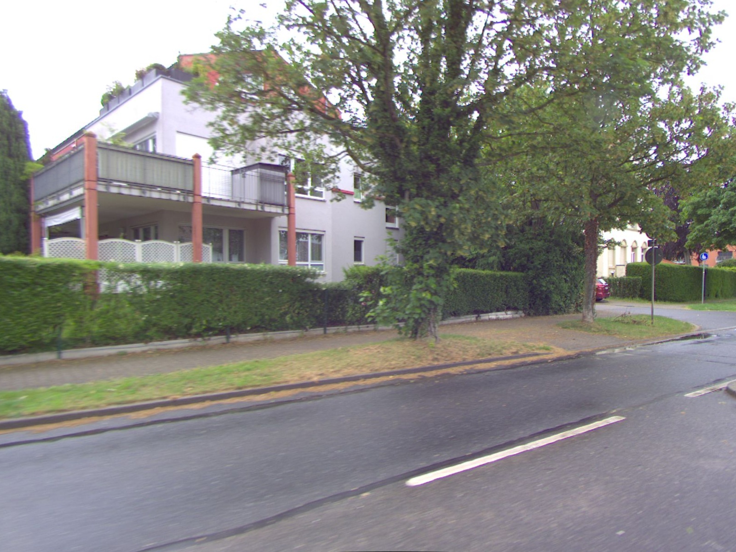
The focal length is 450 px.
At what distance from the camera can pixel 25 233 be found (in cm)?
1569

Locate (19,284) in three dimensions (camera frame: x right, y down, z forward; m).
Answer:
(-5.81, 0.13, 7.97)

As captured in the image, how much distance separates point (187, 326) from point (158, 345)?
2.34ft

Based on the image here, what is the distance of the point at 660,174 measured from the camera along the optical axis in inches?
503

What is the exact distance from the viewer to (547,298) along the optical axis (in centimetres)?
1822

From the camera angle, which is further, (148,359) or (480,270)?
(480,270)

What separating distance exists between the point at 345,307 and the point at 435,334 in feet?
12.4

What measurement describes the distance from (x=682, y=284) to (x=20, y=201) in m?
35.3

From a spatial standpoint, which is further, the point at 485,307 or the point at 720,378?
the point at 485,307

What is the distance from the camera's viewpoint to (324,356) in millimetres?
8073

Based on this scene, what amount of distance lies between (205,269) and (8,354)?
11.4 ft

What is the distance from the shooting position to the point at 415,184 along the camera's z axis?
30.3 ft

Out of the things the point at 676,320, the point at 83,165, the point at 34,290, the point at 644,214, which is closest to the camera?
the point at 34,290

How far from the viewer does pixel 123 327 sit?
29.6ft

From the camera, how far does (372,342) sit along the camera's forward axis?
9166 millimetres

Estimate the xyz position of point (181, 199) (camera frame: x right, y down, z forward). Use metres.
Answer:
(-5.40, -2.14, 13.58)

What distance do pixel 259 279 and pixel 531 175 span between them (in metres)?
6.82

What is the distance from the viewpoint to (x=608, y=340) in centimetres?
1135

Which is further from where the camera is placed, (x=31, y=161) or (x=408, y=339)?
(x=31, y=161)

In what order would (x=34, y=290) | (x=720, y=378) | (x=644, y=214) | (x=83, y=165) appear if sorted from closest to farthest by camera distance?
(x=720, y=378) → (x=34, y=290) → (x=83, y=165) → (x=644, y=214)

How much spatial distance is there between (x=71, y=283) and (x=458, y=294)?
10664 millimetres

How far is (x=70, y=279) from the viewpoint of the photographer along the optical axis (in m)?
8.37

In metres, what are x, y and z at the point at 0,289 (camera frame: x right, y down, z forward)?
(-6.00, 0.22, 7.82)
